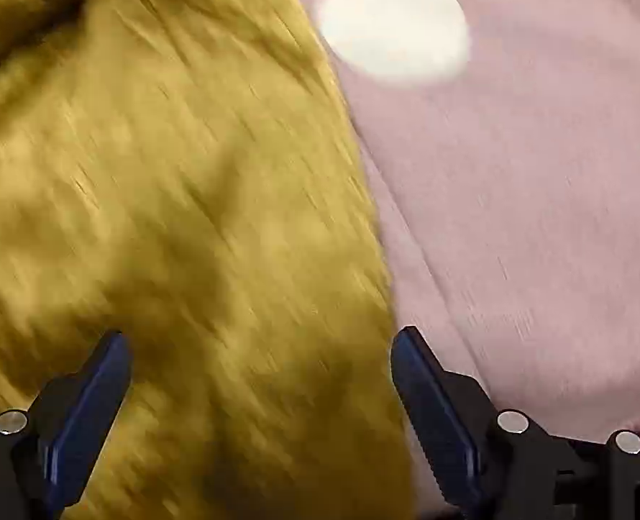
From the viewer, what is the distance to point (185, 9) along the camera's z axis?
18.2 centimetres

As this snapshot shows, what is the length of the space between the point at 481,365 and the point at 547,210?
6.9 cm

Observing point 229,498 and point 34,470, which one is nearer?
point 34,470

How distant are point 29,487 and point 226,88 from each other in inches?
6.77

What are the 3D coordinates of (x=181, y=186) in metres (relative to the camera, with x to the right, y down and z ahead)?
(-0.058, -0.030, 0.177)

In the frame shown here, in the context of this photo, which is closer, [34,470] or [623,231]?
[34,470]

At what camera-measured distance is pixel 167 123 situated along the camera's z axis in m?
0.181

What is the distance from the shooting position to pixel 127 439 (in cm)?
16.2

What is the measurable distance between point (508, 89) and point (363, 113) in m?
0.069

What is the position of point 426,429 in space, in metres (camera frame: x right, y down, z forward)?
(0.025, 0.038, 0.093)

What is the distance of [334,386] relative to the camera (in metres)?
0.164

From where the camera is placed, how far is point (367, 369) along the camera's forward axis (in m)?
0.165

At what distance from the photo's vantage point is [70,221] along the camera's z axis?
17.3 cm

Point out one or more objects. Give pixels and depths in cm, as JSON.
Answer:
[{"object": "jacket", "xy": [60, 197], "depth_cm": 17.4}, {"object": "cover", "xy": [534, 125], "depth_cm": 17.4}]

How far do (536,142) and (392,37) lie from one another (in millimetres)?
79

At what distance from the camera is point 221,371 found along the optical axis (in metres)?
0.166

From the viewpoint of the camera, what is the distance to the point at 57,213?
0.173 m
